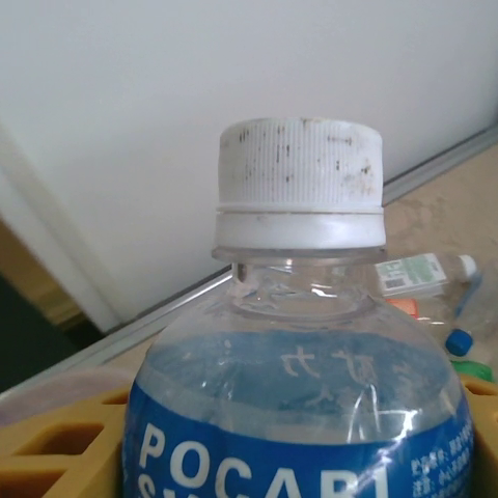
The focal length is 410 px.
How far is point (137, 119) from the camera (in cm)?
51.9
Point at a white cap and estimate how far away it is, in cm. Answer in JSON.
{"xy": [300, 181], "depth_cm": 7.0}
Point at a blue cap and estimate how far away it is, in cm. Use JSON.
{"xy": [459, 341], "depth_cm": 52.0}
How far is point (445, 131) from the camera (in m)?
0.883
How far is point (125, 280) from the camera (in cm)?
67.2
